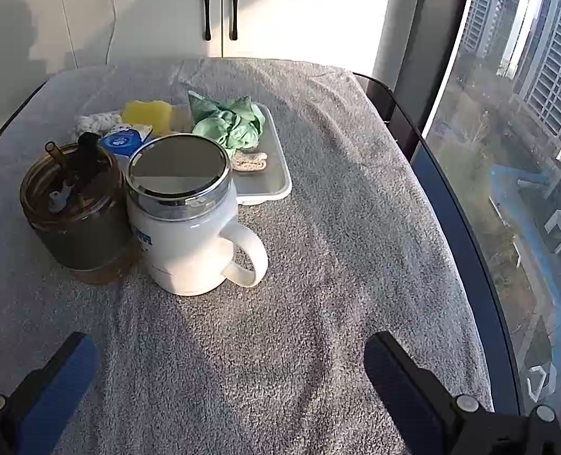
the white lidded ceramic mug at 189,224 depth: 21.4 cm
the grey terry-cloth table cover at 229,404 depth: 22.4 cm
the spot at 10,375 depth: 19.4 cm
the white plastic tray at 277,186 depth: 35.5 cm
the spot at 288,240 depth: 33.4 cm
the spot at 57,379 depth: 6.8 cm
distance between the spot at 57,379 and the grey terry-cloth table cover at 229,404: 18.4 cm
